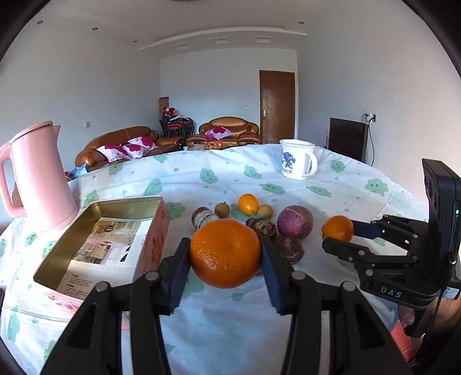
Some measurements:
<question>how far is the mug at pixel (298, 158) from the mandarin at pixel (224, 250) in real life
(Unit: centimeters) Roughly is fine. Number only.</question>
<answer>39</answer>
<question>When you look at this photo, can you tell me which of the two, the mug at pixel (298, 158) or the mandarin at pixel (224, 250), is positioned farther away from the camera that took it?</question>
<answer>mug</answer>
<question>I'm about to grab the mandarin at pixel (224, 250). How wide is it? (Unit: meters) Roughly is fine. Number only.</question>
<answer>0.04</answer>
